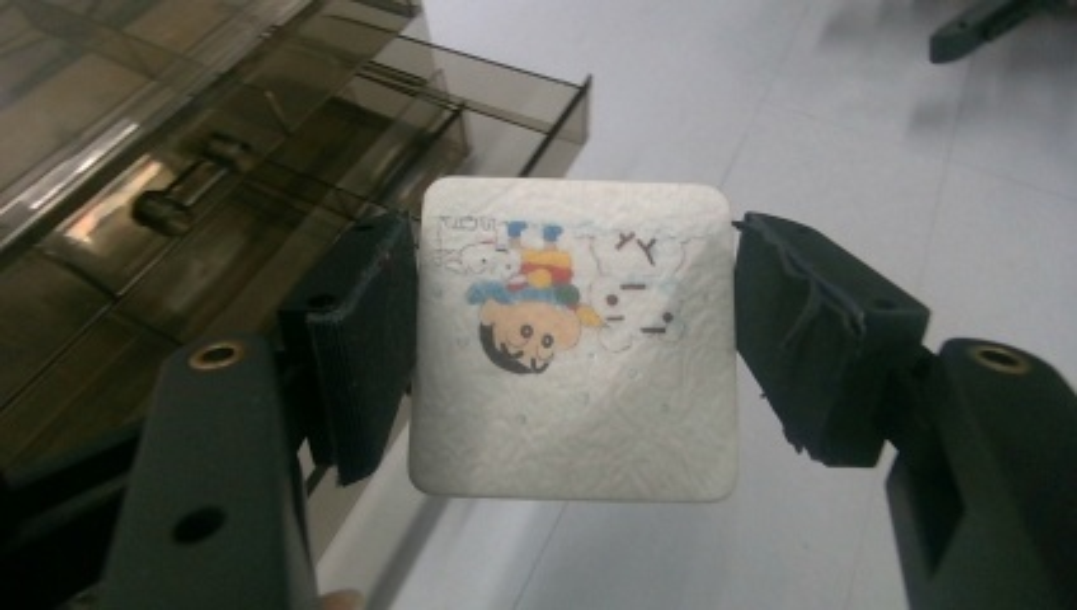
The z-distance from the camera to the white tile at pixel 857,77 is 298 millimeters.
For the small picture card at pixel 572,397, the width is 50 millimeters.
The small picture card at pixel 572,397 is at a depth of 86 millimeters.
